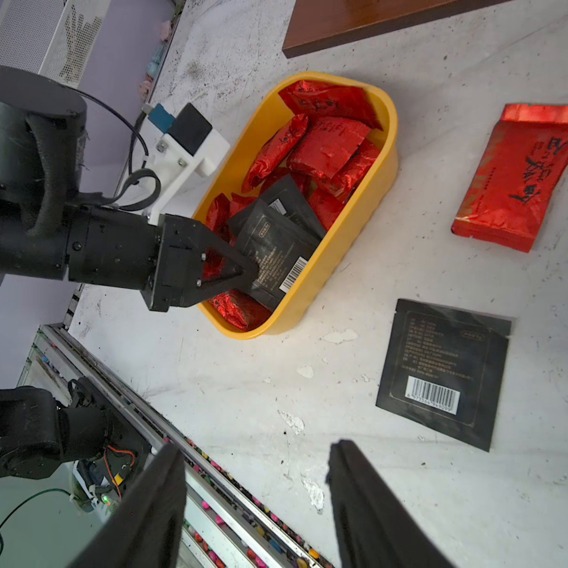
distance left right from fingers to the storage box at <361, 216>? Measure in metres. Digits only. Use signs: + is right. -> 0.094
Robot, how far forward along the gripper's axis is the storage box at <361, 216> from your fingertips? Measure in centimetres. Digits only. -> 21.6
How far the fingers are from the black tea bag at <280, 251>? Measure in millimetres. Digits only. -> 228
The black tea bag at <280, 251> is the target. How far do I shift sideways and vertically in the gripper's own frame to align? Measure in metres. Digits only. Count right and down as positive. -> 0.024, 0.029
